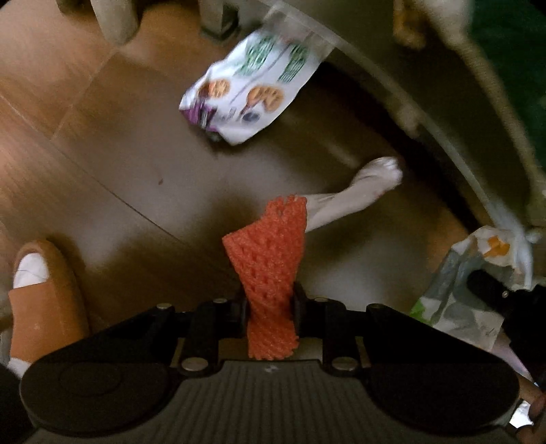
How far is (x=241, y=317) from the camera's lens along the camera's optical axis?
10.0cm

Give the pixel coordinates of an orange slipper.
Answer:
[44, 301]

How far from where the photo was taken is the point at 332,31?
0.548 ft

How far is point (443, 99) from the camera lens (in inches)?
6.60

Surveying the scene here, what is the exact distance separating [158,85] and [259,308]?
247 millimetres

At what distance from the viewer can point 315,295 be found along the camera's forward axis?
0.945 feet

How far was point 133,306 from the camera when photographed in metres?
0.257

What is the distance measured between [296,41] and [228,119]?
113 mm

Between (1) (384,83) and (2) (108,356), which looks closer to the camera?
(2) (108,356)

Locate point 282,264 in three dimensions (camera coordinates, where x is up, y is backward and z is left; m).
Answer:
(-0.017, -0.117, -0.005)

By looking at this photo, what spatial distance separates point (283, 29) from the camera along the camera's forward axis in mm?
204

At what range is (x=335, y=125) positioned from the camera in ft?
0.859

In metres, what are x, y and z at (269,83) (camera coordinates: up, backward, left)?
(0.138, -0.219, 0.002)

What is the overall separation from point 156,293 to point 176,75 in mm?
242

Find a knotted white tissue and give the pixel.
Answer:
(355, 194)

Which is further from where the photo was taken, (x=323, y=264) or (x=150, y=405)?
(x=323, y=264)

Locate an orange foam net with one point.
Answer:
(268, 253)

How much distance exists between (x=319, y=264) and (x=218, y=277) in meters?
0.113

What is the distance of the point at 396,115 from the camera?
0.764ft

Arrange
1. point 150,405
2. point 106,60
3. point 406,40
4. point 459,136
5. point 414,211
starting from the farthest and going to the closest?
point 414,211
point 106,60
point 459,136
point 406,40
point 150,405
